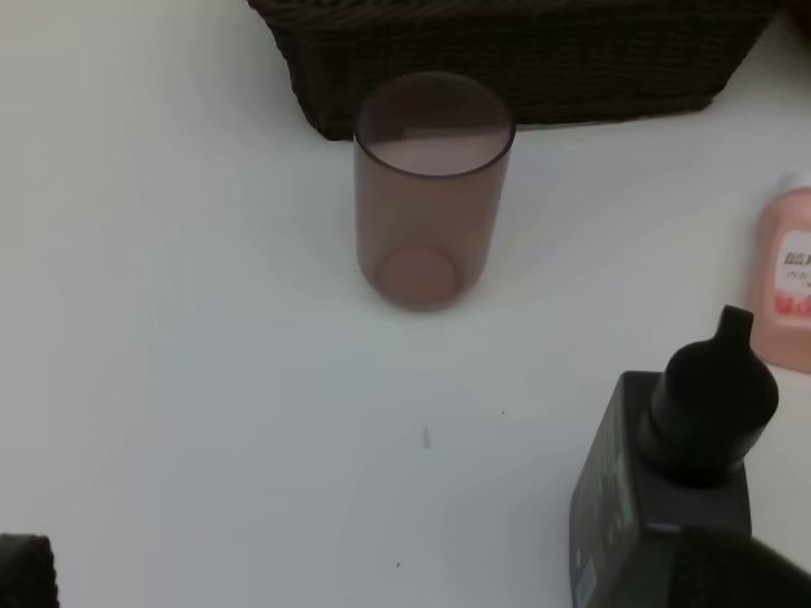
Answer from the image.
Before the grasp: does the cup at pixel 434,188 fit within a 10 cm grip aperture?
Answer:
Yes
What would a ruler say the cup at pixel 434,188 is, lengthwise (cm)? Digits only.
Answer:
10.5
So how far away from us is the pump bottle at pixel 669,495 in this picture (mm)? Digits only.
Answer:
268
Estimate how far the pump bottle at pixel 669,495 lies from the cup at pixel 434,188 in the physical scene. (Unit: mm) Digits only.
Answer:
154
